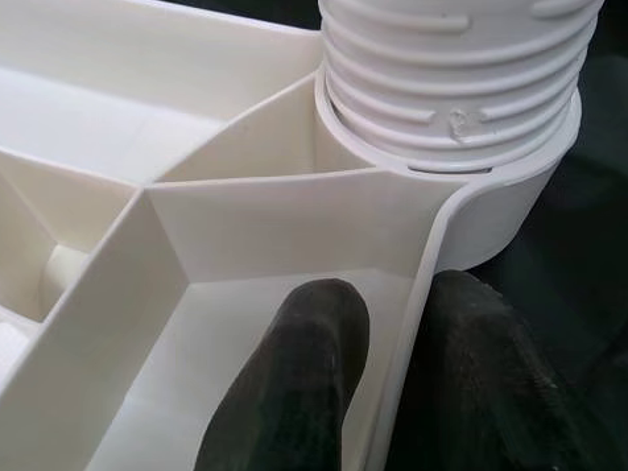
Give an estimate of the distance between the surface at <120, 157> and the surface at <449, 152>.
Answer:
About 119 millimetres apart.
Give an estimate of the distance between the surface at <231, 222> and the surface at <136, 323>.
Answer:
About 32 millimetres apart.
Give an estimate of the distance between the surface at <57, 120> and the surface at <40, 12>.
Answer:
About 35 millimetres apart.
Order the surface at <120, 157> and the surface at <136, 323> by distance to the camera: which is closest?
Answer:
The nearer one is the surface at <136, 323>.
Please determine whether the surface at <231, 222> is closer to the camera than the surface at <449, 152>. (yes/no)
Answer:
No
